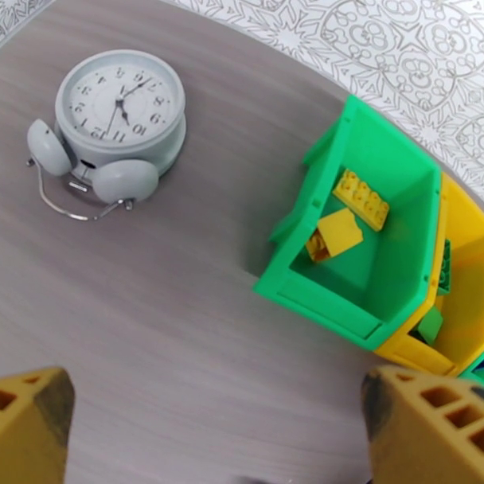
From the camera's view, which way should the gripper move to reach the yellow lego seen at (338, 232): left or right? right
Suppose the green plastic bin seen at (360, 293) gets flicked horizontally so it crosses the whole picture before leaving. Does it go right or left? left
